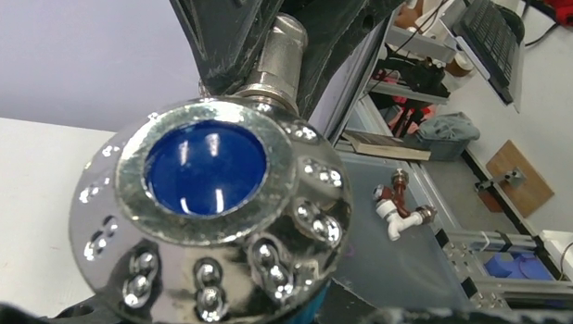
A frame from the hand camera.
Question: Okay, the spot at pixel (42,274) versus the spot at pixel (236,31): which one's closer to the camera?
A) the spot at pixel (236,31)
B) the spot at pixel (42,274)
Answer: A)

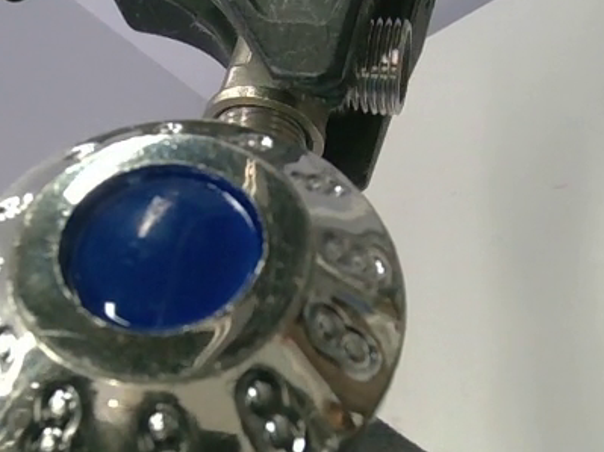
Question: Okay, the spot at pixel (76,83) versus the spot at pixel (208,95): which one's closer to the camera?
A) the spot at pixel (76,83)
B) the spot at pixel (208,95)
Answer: A)

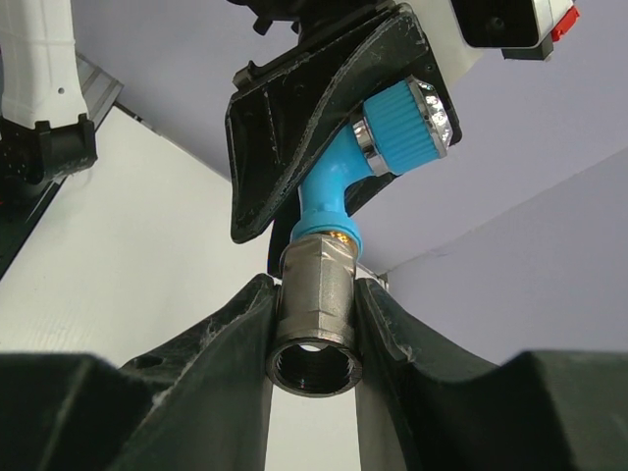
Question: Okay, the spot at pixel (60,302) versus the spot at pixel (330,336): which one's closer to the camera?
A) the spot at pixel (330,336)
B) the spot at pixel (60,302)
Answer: A)

